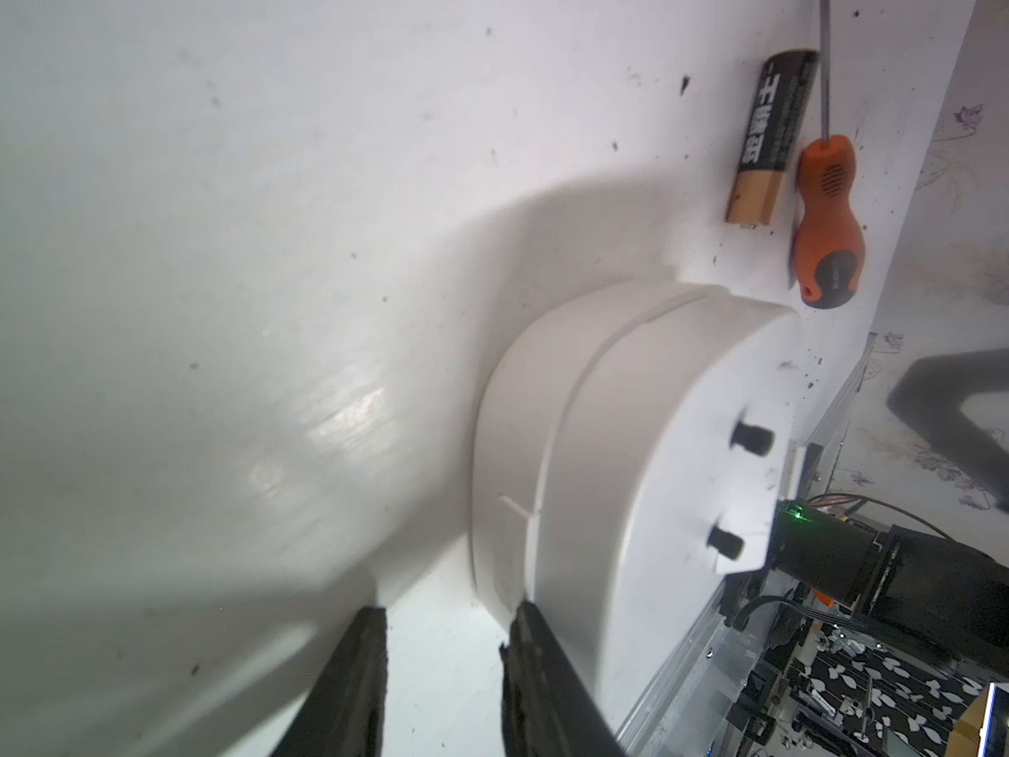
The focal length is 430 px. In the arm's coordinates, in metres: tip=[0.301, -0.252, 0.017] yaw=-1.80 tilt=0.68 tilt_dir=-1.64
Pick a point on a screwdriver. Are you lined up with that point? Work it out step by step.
Screwdriver: pixel (829, 247)
Spot straight below the gripper: (420, 591)
Error right in the picture ≈ 0.224 m
Error up in the picture ≈ 0.062 m
Picture right, in the arm's axes = (cos(yaw), sin(yaw)) = (cos(-1.80), sin(-1.80)) = (-0.227, -0.974)
Picture up, in the arm's axes = (-sin(yaw), cos(yaw)) = (0.974, -0.227)
Move = error right * picture right + error up * picture up = 0.224 * (-0.227, -0.974) + 0.062 * (0.974, -0.227) = (0.010, -0.232) m
New position = tip + move = (0.301, -0.252) + (0.010, -0.232) = (0.311, -0.484) m
Length of the move = sqrt(0.010^2 + (-0.232)^2) = 0.232 m
Lined up (within 0.02 m)? 0.232 >= 0.02, so no
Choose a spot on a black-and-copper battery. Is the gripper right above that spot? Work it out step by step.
Black-and-copper battery: pixel (778, 105)
Spot straight below the gripper: (420, 591)
Error right in the picture ≈ 0.135 m
Error up in the picture ≈ 0.108 m
Picture right, in the arm's axes = (cos(yaw), sin(yaw)) = (cos(-1.80), sin(-1.80)) = (-0.227, -0.974)
Picture up, in the arm's axes = (-sin(yaw), cos(yaw)) = (0.974, -0.227)
Move = error right * picture right + error up * picture up = 0.135 * (-0.227, -0.974) + 0.108 * (0.974, -0.227) = (0.075, -0.156) m
New position = tip + move = (0.301, -0.252) + (0.075, -0.156) = (0.376, -0.408) m
Length of the move = sqrt(0.075^2 + (-0.156)^2) = 0.173 m
Lined up (within 0.02 m)? 0.173 >= 0.02, so no
